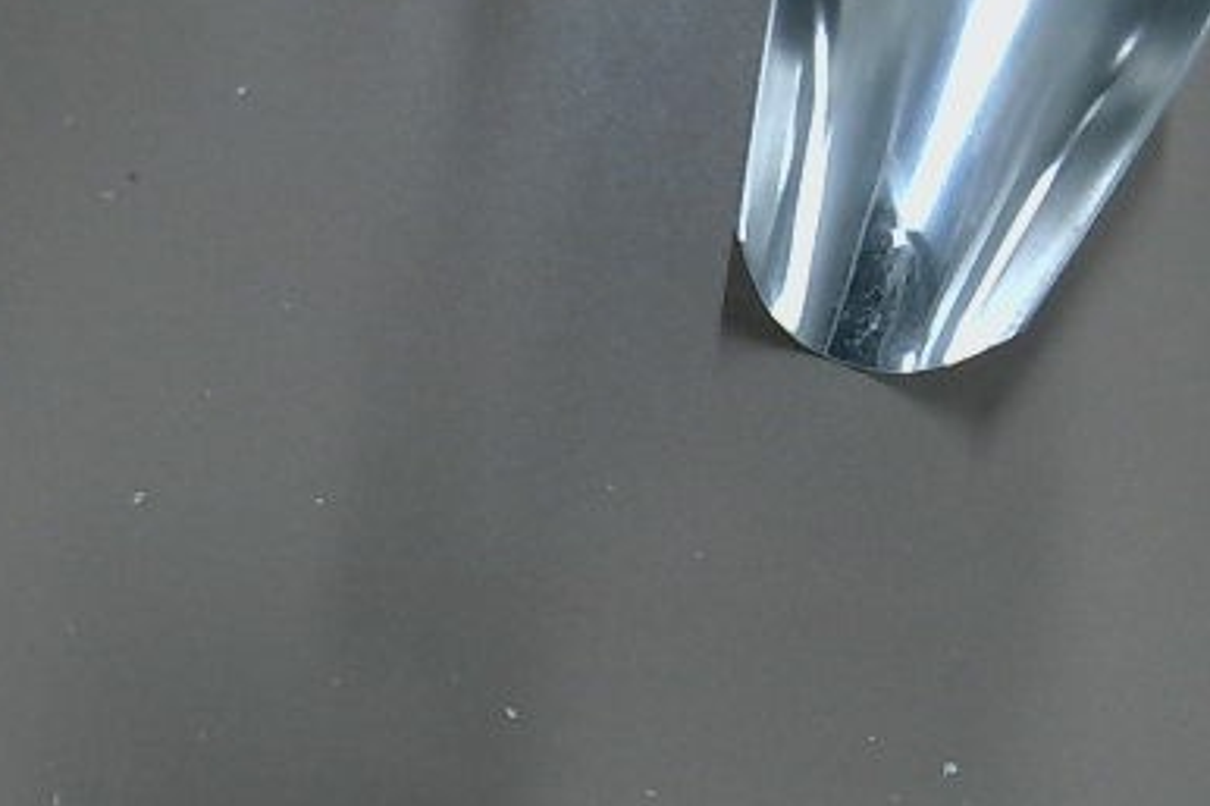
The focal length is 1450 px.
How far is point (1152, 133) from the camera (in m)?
0.35
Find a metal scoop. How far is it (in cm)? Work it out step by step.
Location: (995, 4)
Endpoints: (767, 57), (1157, 118)
Span in the image = √((1157 - 767)² + (118 - 57)²) = 395 px
Actual span ≈ 9.1 cm
Distance = focal length × actual span / span in the image = 1450 × 9.1 / 395 = 33.4 cm
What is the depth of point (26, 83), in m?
0.36
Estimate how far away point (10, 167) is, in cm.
35.9
